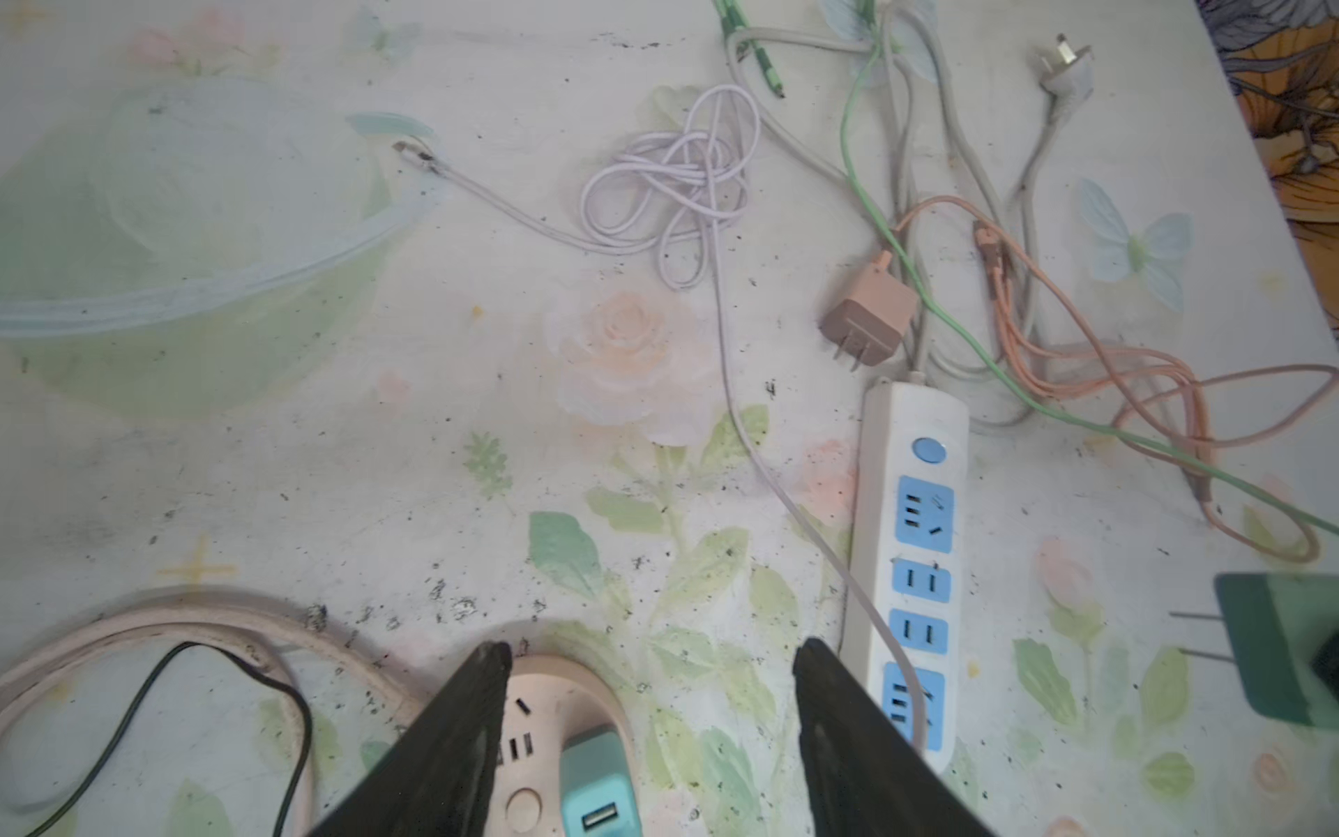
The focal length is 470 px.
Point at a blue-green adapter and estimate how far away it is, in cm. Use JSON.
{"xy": [598, 783], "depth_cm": 16.8}
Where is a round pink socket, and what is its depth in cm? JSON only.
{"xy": [551, 696], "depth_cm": 21.2}
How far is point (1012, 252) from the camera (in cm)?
33.6
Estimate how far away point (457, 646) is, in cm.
23.6
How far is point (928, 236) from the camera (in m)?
0.34
